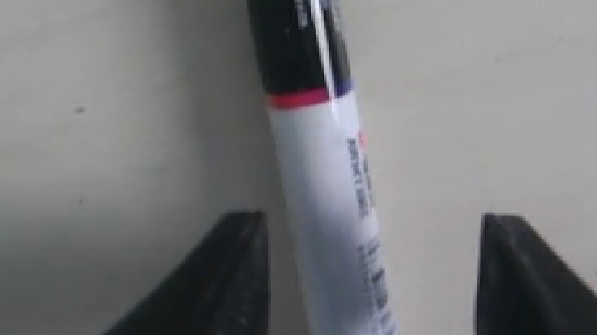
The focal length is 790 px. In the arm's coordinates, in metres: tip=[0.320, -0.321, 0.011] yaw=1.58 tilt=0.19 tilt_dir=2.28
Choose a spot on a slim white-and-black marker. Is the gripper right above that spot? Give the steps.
Slim white-and-black marker: at (321, 196)
Where the gripper would land: (372, 234)
Error right in the picture ≈ -0.009 m
Error up in the picture ≈ 0.007 m
Picture right, in the arm's axes = (cos(yaw), sin(yaw)) = (cos(1.58), sin(1.58)) = (-0.009, 1.000)
Picture up, in the arm's axes = (-sin(yaw), cos(yaw)) = (-1.000, -0.009)
Move = error right × picture right + error up × picture up = -0.009 × (-0.009, 1.000) + 0.007 × (-1.000, -0.009) = (-0.007, -0.009) m
Goal = tip + move = (0.320, -0.321) + (-0.007, -0.009) = (0.313, -0.330) m
Length of the move = √((-0.007)² + (-0.009)²) = 0.011 m
Lined up (within 0.02 m)? 0.011 < 0.02, so yes
